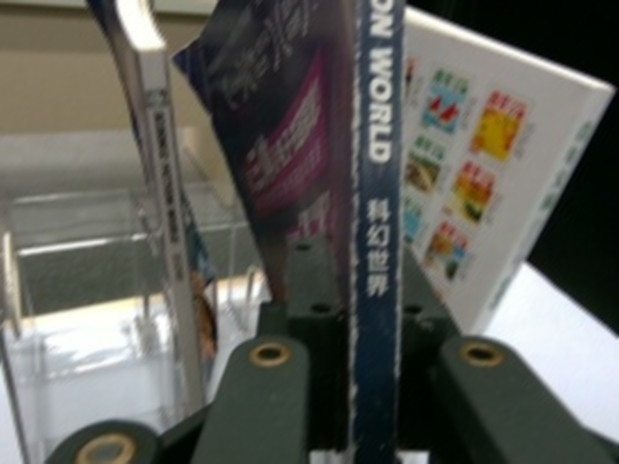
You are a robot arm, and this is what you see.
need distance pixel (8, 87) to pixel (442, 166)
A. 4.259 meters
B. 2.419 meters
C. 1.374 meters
C.
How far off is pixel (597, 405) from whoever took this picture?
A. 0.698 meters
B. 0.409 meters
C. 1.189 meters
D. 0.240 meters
B.
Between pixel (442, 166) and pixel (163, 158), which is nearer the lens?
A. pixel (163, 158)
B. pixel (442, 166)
A.
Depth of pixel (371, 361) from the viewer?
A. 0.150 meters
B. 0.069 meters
B.
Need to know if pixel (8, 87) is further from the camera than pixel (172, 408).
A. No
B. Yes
B.
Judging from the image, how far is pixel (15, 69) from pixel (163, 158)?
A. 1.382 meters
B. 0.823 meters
A.
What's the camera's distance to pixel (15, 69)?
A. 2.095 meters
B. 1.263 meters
B.
